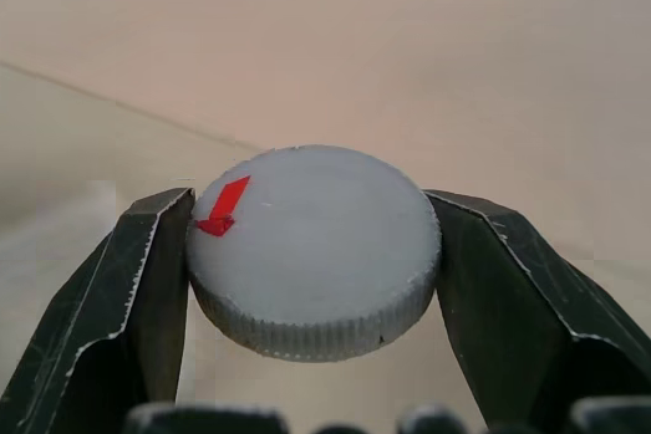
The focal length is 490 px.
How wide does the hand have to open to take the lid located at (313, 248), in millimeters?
44
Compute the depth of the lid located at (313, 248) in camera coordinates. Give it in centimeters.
8.5
